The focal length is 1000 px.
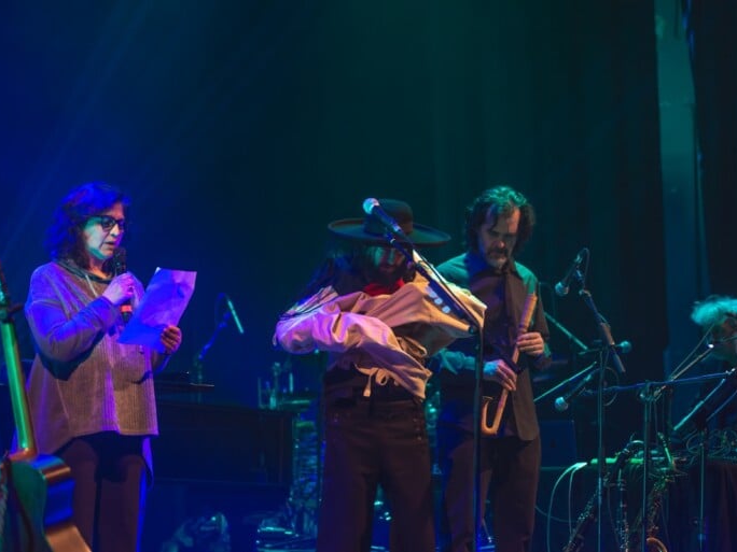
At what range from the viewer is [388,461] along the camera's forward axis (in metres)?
3.54

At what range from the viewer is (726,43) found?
23.8ft

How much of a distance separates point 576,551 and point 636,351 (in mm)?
2453

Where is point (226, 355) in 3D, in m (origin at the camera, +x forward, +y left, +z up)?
(9.95, 1.41, -0.79)

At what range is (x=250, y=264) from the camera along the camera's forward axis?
31.5 feet

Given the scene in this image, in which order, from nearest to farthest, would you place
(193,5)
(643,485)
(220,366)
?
1. (643,485)
2. (193,5)
3. (220,366)

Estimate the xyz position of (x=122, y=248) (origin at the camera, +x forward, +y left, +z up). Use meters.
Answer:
(3.93, 0.97, 0.11)

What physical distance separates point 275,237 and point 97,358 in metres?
6.06

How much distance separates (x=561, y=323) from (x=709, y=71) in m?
2.13

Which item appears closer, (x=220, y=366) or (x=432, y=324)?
(x=432, y=324)

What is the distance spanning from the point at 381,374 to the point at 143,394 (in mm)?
889

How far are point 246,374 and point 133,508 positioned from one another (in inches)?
254

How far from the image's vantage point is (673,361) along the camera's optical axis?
7869 mm

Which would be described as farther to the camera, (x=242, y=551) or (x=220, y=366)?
(x=220, y=366)

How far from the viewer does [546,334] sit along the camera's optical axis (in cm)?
437

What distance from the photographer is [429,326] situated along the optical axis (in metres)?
3.68

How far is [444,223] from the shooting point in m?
8.95

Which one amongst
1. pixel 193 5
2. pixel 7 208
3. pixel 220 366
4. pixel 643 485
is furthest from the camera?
pixel 220 366

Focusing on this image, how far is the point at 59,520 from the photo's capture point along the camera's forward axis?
3001mm

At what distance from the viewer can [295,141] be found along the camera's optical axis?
31.2 feet

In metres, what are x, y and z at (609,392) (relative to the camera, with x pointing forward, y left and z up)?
(5.09, -1.22, -0.59)

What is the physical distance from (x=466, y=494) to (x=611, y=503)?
2827mm

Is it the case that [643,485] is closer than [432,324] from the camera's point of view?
No
